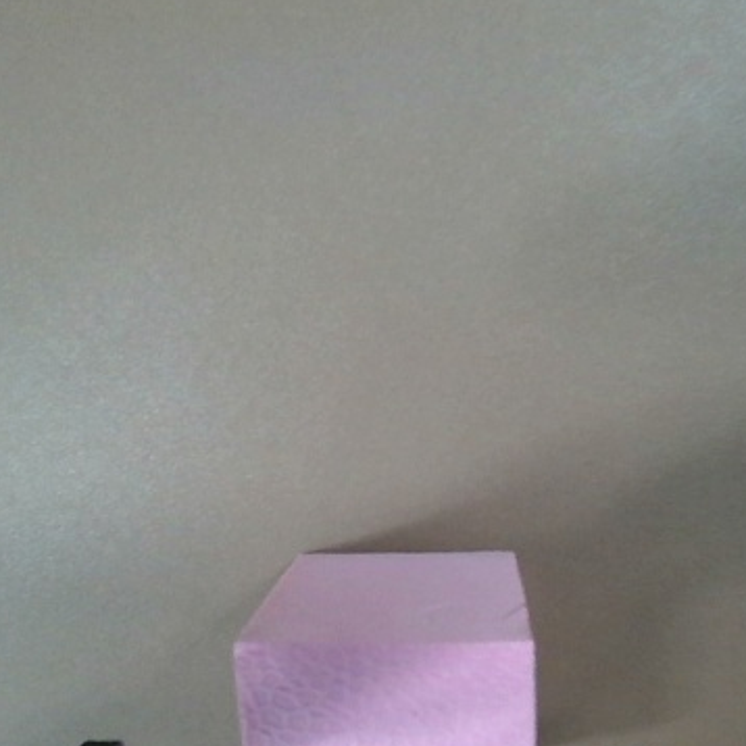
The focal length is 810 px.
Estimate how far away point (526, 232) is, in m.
0.20
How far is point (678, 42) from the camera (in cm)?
18.6
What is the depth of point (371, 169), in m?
0.20
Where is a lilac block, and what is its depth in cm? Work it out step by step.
Location: (382, 663)
Edges: (242, 731), (534, 731)
Apparent size = 534 − 242 = 292 px
True size ≈ 5.8 cm
Distance = focal length × true size ÷ apparent size = 810 × 5.8 ÷ 292 = 16.1 cm
